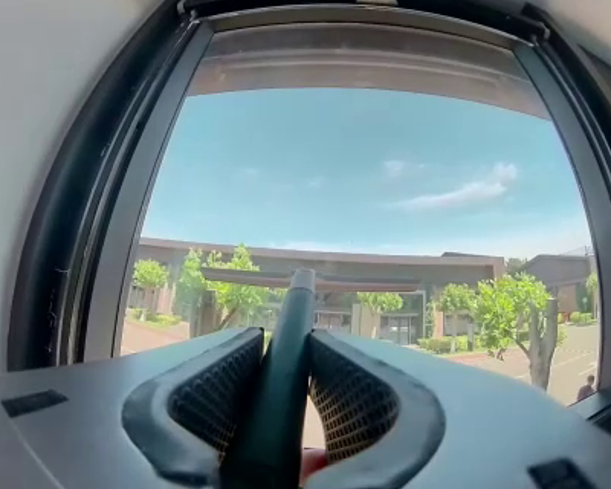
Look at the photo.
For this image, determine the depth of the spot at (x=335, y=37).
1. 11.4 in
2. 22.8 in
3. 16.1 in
3.
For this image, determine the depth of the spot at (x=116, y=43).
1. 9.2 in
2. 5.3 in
1.
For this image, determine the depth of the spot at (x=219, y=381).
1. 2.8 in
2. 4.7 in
1.
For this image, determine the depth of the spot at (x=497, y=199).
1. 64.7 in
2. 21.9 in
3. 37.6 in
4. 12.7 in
4.
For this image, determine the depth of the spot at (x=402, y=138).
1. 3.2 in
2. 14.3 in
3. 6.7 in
2.
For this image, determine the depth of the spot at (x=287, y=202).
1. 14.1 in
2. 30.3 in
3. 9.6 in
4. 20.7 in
1.
